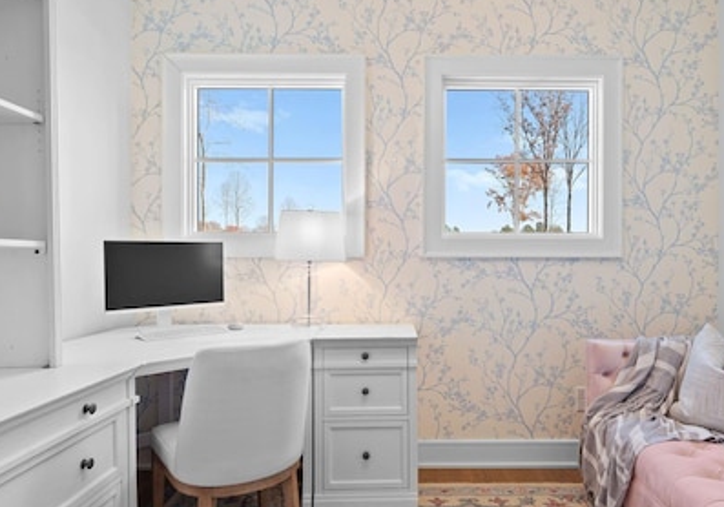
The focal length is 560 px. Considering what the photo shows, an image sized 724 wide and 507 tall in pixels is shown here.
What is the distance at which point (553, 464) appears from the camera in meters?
2.91

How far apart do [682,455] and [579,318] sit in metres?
1.02

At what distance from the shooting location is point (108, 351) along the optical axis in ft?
7.46

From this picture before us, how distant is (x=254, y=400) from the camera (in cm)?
189

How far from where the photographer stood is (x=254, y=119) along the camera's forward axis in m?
3.14

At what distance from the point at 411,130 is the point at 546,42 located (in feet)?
2.85

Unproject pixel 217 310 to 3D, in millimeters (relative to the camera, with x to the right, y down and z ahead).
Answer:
(-754, 304, 3048)

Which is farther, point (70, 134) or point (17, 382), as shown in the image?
point (70, 134)

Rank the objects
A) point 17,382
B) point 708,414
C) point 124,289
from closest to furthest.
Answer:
1. point 17,382
2. point 708,414
3. point 124,289

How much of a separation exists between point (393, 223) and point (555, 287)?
3.09ft

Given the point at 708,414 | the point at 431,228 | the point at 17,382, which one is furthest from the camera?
the point at 431,228

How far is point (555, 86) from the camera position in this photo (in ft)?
9.83

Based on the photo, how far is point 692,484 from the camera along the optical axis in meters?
1.73

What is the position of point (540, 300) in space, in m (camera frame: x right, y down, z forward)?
(0.97, 0.25, 2.93)

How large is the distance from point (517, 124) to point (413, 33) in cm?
75

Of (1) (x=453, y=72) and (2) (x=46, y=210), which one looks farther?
(1) (x=453, y=72)

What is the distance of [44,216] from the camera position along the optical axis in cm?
188

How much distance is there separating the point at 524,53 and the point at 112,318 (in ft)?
8.25

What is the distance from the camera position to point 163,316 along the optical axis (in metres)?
2.73

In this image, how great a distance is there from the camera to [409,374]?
98.9 inches

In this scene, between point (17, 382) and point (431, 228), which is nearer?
point (17, 382)

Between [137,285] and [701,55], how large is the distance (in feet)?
10.1

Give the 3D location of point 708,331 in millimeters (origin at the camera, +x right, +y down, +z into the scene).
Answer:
(1541, 344, 2344)
